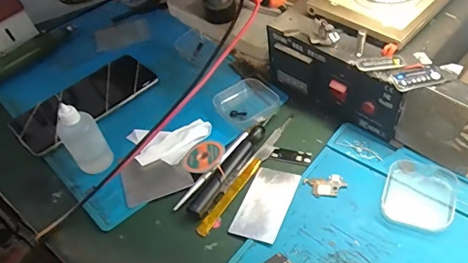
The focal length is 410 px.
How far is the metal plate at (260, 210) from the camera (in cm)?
40.4
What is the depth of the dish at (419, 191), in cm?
38.8
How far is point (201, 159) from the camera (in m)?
0.422
